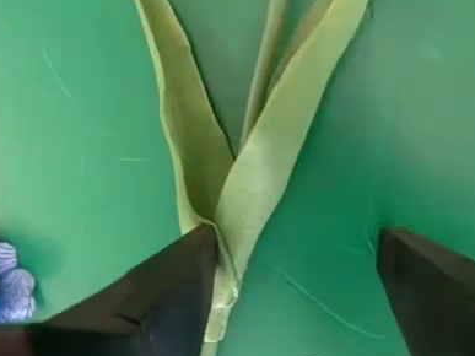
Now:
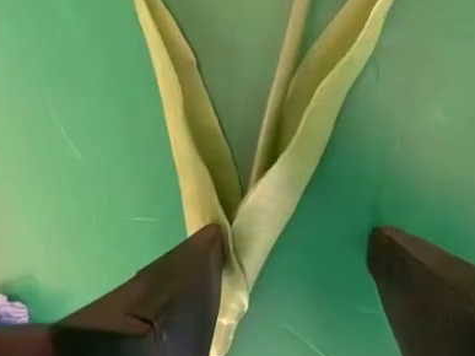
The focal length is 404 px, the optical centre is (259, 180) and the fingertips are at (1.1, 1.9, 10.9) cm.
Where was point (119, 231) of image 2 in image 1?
[109, 173]
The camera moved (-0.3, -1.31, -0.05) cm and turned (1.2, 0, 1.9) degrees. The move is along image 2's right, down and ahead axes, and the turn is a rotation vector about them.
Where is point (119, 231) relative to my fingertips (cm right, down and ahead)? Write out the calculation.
In image 1: (109, 173)
Lens distortion: small
Without the rotation = (109, 173) rotated by (-1.2, 0, -1.9) degrees = (109, 186)
Parallax in y = 186 − 231 = -45 px
Pixels from centre = 186 − 180 = 6 px
Depth = (focal length × move down − pixels from centre × move ahead) ÷ parallax = (404 × (-1.31) − 6 × (-0.05)) ÷ (-45) = (-529.24 − (-0.3)) ÷ (-45) = -528.94 ÷ (-45) = 11.8 cm
Right of the camera = (x − centre x) × depth ÷ focal length = (119 − 259) × 11.8 ÷ 404 = -4.1 cm
Down from the camera = (y − centre y) × depth ÷ focal length = (231 − 180) × 11.8 ÷ 404 = 1.5 cm
From the fingertips = (right, down, depth) − fingertips = (-4.1, 1.5, 11.8) − (1.1, 1.9, 10.9) = (-5.2, -0.4, 0.9) cm
Would closing now pinch that exact spot? no
